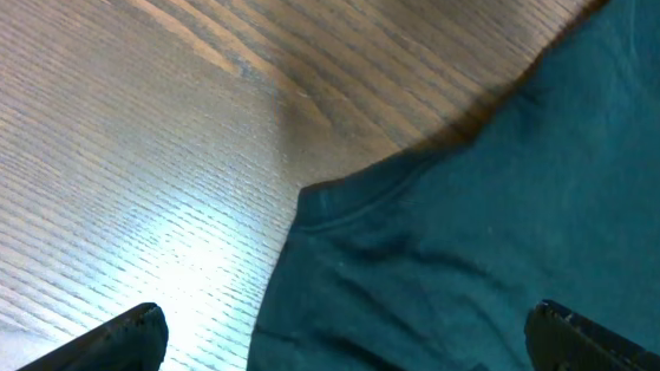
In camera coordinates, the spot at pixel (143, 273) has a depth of 0.224 m.
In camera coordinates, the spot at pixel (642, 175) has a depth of 0.252 m.
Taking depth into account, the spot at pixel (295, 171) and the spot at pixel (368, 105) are 0.058 m apart.
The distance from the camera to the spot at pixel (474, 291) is 0.246 m.
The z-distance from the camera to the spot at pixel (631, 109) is 0.245 m.
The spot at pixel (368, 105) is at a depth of 0.227 m.
